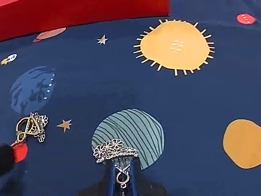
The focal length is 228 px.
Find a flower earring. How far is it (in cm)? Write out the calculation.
Position in the image: (115, 150)
Opposite edges: (93, 153), (128, 147)
Apparent size = √((128 - 93)² + (153 - 147)²) = 36 px
Actual size ≈ 2.4 cm
Distance = focal length · actual size / apparent size = 228 · 2.4 / 36 = 15.2 cm
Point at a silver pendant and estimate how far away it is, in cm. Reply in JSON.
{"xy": [32, 127], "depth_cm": 17.0}
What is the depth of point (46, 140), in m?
0.162
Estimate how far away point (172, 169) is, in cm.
13.4
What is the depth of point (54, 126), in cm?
16.8
